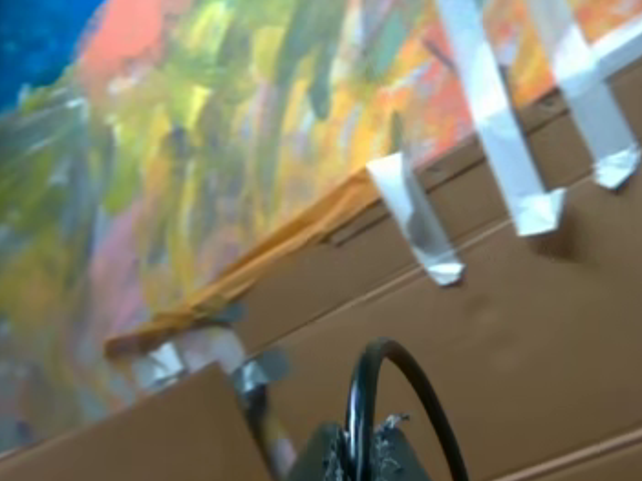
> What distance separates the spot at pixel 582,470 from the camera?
69.9 centimeters from the camera.
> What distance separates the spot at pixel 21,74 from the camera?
105.3 centimeters from the camera.
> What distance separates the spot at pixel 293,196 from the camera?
84.4 centimeters from the camera.
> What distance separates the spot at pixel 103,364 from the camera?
102.3 centimeters from the camera.
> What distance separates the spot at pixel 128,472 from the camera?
68.1 centimeters from the camera.
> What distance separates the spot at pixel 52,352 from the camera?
107.3 centimeters from the camera.
